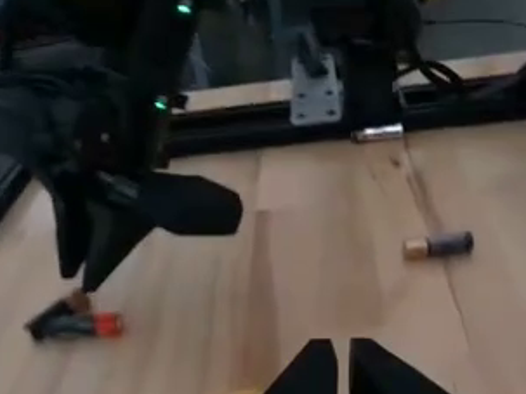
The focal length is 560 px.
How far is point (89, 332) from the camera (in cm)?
38.2
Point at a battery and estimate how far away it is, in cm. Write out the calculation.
Location: (445, 245)
Endpoints: (403, 251), (473, 242)
Span in the image = √((473 - 403)² + (251 - 242)²) = 71 px
True span ≈ 5.0 cm
Distance from the camera = focal length × true span / span in the image = 560 × 5.0 / 71 = 39.4 cm
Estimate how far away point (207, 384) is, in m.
0.341
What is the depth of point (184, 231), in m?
0.318
